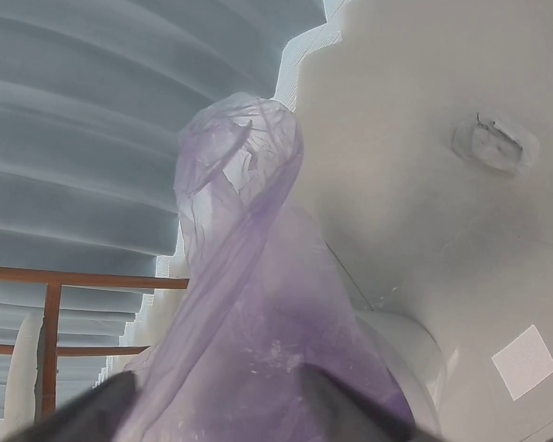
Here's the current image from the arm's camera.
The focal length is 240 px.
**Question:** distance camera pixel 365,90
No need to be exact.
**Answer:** Pixel 365,90 sits 44 cm from the camera.

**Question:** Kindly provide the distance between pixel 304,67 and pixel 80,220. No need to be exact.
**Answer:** Taking depth into account, pixel 304,67 and pixel 80,220 are 73 cm apart.

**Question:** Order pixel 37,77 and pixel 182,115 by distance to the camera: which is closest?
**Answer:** Measured from the camera, the closer of pixel 37,77 and pixel 182,115 is pixel 37,77.

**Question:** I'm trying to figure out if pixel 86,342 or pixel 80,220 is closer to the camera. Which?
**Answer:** Between pixel 86,342 and pixel 80,220, the lens is nearest to pixel 80,220.

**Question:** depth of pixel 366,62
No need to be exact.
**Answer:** The distance from the camera to pixel 366,62 comes out to 45 cm.

